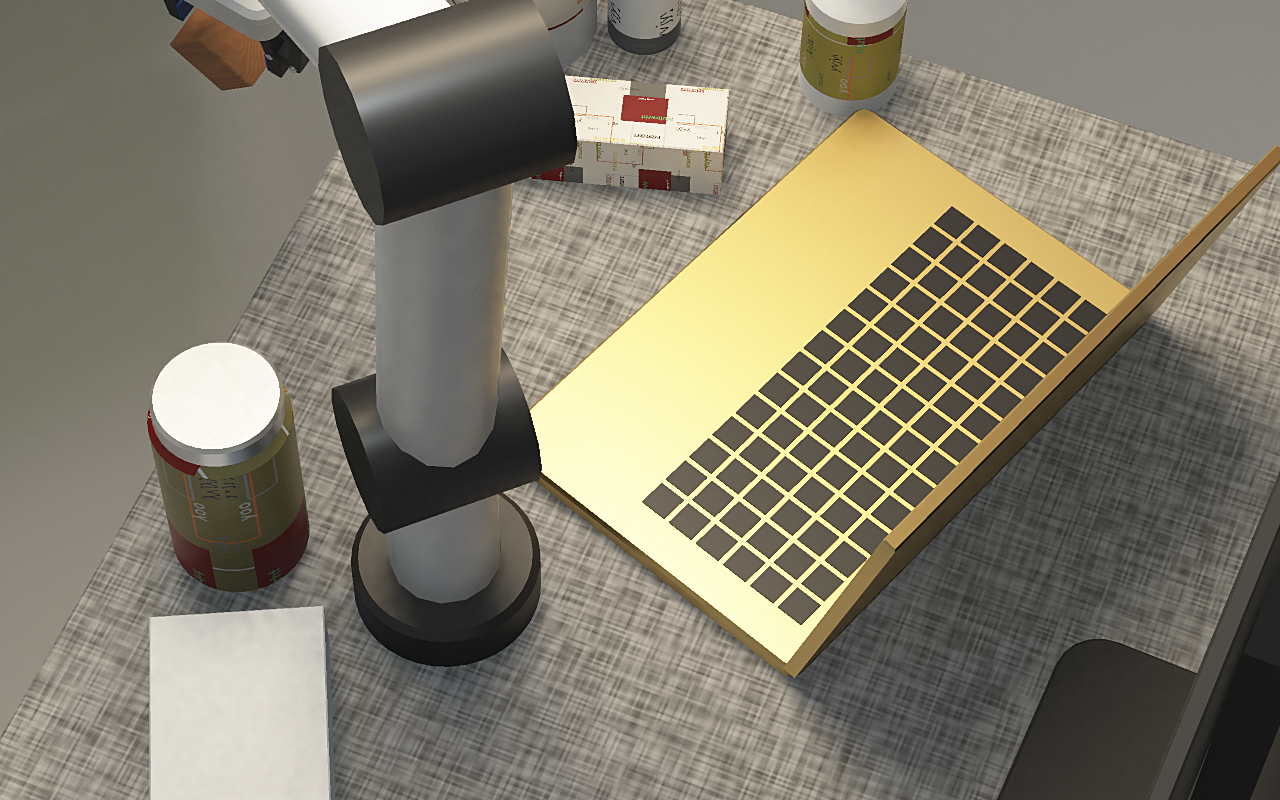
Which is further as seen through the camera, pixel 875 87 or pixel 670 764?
pixel 875 87

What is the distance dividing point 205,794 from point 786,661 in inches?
12.02

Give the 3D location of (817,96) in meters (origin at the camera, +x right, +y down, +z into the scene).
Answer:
(0.103, -0.176, 1.842)

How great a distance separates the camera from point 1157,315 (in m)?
1.773

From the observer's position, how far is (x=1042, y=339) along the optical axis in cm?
174.9

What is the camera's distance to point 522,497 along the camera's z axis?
170.4 cm

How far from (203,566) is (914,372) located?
400 millimetres

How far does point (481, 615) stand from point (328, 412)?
0.173 m

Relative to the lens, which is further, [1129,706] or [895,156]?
[895,156]

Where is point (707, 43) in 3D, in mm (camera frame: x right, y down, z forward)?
(40, -210, 1874)

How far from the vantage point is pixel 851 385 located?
1.731m

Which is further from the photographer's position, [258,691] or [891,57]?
[891,57]

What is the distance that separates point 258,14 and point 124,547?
29.0 centimetres

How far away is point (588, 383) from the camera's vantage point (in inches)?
68.09

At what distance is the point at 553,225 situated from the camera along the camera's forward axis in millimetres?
1801

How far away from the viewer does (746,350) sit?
68.60 inches

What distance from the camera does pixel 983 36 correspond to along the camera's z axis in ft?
9.448

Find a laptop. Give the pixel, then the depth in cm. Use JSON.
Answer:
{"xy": [837, 383], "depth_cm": 173.0}
